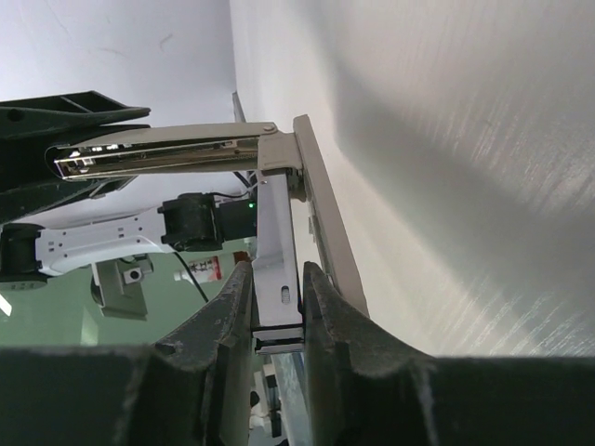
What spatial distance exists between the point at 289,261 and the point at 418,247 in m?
0.05

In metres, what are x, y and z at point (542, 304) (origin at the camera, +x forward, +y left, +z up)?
(0.102, -0.062, -0.021)

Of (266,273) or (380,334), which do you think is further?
(266,273)

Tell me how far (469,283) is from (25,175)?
0.27 m

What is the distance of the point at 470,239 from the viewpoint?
12.8cm

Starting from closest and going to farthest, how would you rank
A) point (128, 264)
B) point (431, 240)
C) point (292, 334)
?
point (292, 334) → point (431, 240) → point (128, 264)

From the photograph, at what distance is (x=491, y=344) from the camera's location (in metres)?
0.13

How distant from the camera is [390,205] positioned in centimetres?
18.0

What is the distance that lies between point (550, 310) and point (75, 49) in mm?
795

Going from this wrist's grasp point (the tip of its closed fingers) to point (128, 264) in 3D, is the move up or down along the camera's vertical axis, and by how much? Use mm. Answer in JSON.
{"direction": "down", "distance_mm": 98}

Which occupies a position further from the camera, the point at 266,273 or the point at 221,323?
the point at 266,273

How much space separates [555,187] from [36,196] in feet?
0.94

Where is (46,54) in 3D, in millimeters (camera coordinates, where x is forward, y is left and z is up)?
(665, 431, 289)

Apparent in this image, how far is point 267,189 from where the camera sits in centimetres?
18.7

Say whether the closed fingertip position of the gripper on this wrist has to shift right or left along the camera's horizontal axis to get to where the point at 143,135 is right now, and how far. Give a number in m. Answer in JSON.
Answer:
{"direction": "left", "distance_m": 0.094}

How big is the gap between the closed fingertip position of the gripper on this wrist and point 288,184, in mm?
61

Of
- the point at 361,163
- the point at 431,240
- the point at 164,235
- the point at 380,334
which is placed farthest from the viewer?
the point at 164,235

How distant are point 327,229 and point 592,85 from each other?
0.322ft

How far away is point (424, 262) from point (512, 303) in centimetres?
4.7

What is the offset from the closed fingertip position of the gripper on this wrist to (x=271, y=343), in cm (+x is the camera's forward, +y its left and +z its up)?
(-2.9, 0.2, -1.9)

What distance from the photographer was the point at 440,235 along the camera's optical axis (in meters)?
0.14

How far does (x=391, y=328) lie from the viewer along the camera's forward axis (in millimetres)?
203

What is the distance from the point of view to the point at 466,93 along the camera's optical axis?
0.12 m

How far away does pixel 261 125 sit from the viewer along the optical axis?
0.869ft

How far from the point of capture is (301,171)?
0.670 feet

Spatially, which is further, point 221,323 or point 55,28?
point 55,28

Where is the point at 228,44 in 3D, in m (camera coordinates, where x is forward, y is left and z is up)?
(0.740, 0.130, 0.334)
